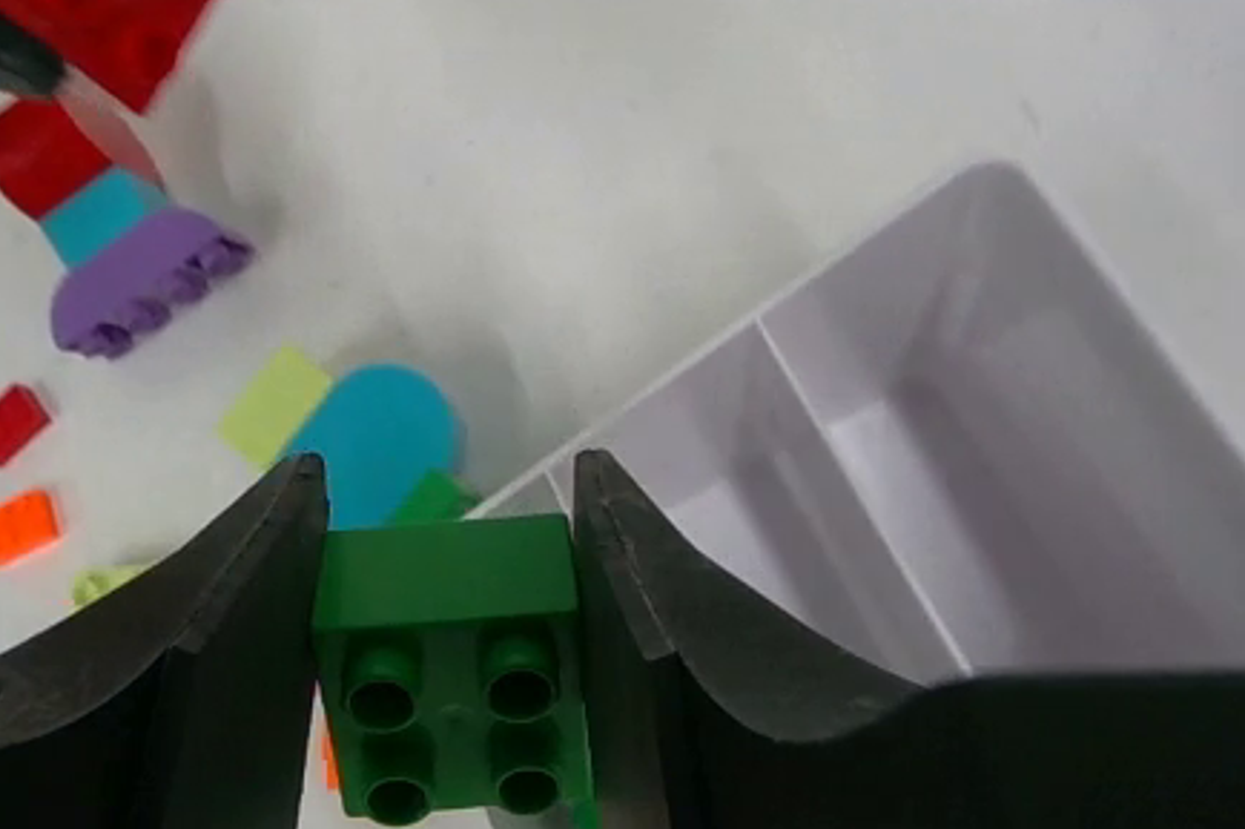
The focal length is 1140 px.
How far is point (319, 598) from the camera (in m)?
0.131
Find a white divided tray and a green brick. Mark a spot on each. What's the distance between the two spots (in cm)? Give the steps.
White divided tray: at (942, 451), depth ≈ 29.4 cm
Green brick: at (446, 623), depth ≈ 12.8 cm
Offset across the image ≈ 12.2 cm
Depth offset = 29.4 - 12.8 = 16.6 cm
Total distance = √(offset across the image² + depth offset²) = √(12.2² + 16.6²) = 20.6 cm
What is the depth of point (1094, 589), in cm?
25.9
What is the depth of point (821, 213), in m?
0.327
